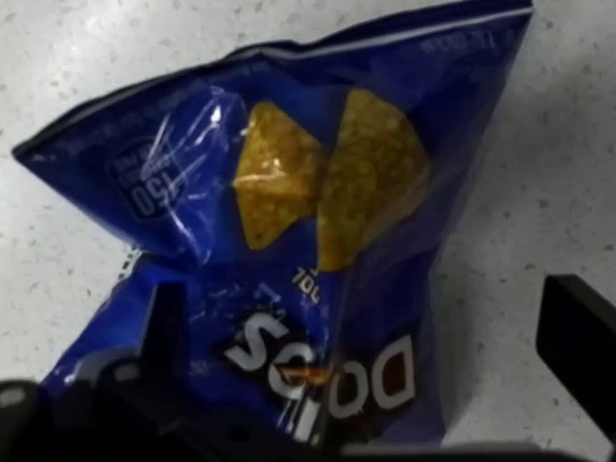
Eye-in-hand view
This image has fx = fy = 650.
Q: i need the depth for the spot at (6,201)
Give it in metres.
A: About 0.215 m.
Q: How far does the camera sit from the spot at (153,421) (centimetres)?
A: About 9.6 cm.
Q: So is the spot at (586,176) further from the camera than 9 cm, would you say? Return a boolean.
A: True
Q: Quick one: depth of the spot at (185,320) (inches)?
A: About 5.7 in.
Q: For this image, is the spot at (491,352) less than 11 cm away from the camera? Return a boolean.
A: False
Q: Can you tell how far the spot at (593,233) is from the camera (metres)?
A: About 0.220 m.
